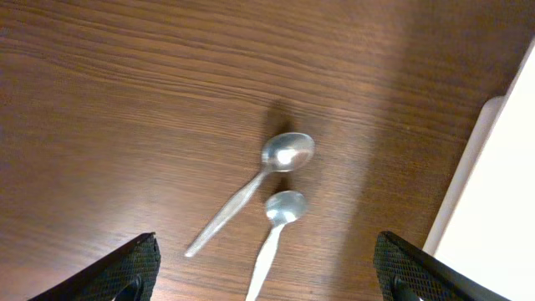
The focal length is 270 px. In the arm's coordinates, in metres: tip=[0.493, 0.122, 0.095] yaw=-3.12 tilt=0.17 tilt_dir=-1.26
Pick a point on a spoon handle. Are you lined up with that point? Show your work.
Spoon handle: at (240, 197)
Going straight down, the gripper lands at: (273, 161)
Error right in the image ~ -0.026 m
Error up in the image ~ -0.034 m
Image right, in the arm's axes = (cos(yaw), sin(yaw)) = (cos(-3.12), sin(-3.12)) = (-1.000, -0.022)
Image up, in the arm's axes = (-sin(yaw), cos(yaw)) = (0.022, -1.000)
Move = error right * image right + error up * image up = -0.026 * (-1.000, -0.022) + (-0.034) * (0.022, -1.000) = (0.025, 0.035) m
Goal = tip + move = (0.493, 0.122) + (0.025, 0.035) = (0.518, 0.157) m
Distance to move = sqrt(0.025**2 + 0.035**2) = 0.043 m
Lined up (within 0.02 m)? 0.043 >= 0.02, so no
